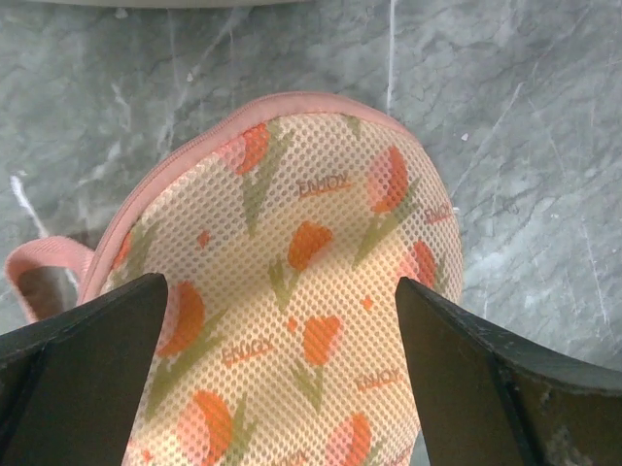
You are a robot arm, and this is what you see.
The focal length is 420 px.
distance camera the bag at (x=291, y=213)
Measure in inches. Roughly is fine.
6
